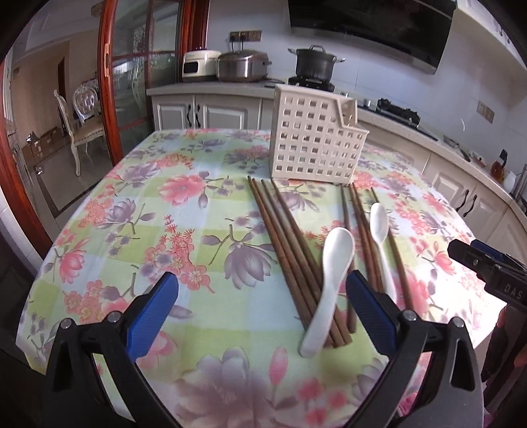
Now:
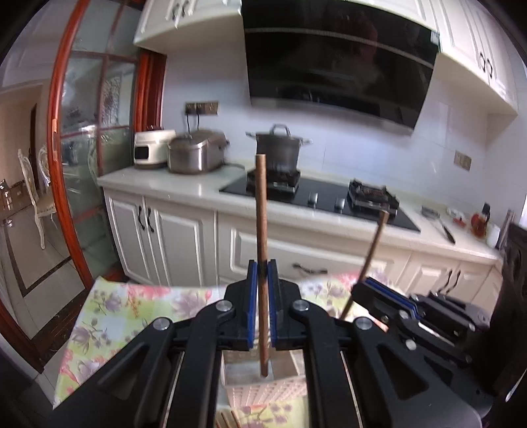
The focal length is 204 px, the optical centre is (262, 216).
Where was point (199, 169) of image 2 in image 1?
[245, 76]
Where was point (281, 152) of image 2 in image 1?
[318, 64]
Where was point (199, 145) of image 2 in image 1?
[246, 57]
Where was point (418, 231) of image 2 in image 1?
[436, 140]
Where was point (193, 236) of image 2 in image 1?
[238, 123]
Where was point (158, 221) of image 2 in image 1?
[206, 115]
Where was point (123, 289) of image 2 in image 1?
[182, 130]
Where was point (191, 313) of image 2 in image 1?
[241, 137]
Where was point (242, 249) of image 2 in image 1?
hidden
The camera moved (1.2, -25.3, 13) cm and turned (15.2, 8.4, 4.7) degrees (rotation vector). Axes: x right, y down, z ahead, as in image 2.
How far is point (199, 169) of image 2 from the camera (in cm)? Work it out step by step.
In image 1: (245, 76)
Lens distortion: too large to triangulate
Depth ~ 94.5 cm
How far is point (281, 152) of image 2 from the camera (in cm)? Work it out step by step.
In image 1: (318, 64)
Lens distortion: too large to triangulate
Depth ~ 80.2 cm
